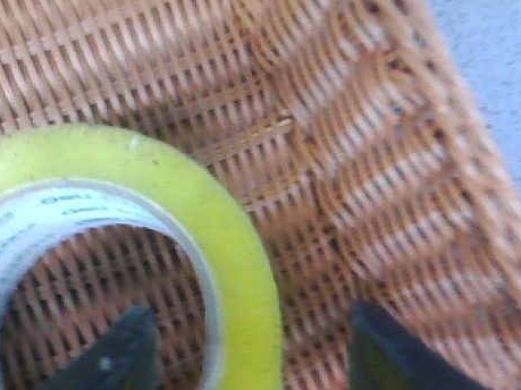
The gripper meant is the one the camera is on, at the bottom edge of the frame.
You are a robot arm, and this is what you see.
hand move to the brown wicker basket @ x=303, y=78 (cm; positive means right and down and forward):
(2, -5, 11)
